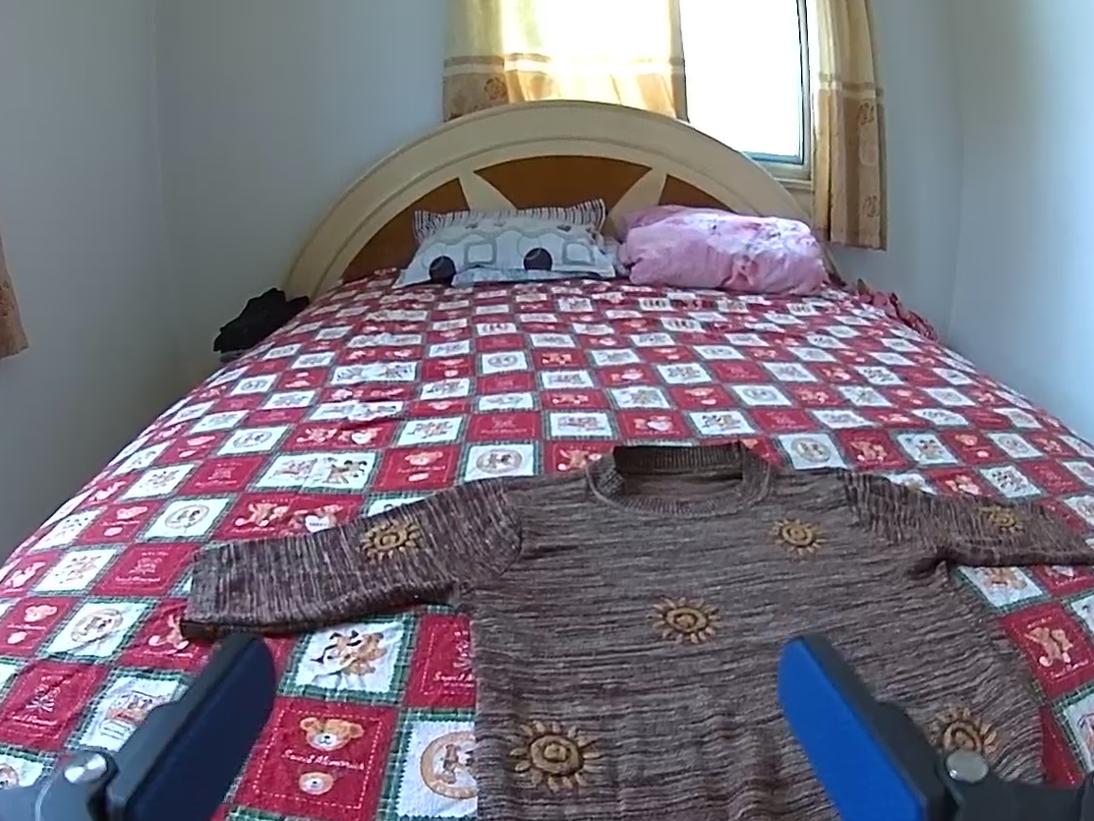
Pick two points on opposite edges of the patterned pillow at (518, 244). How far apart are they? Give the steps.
True size ~ 55.7 cm
Edge pixels: (416, 249), (607, 240)
Size in pixels = sqrt((607 - 416)**2 + (249 - 240)**2) = 191 px
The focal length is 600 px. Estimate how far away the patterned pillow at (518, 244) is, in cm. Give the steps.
Depth = focal length * true size / size in pixels = 600 * 55.7 / 191 = 175.0 cm
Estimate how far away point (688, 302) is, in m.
1.339
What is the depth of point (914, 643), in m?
0.360
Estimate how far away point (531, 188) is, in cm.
179.2
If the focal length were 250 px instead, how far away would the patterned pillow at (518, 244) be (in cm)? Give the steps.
Depth = focal length * true size / size in pixels = 250 * 55.7 / 191 = 72.9 cm
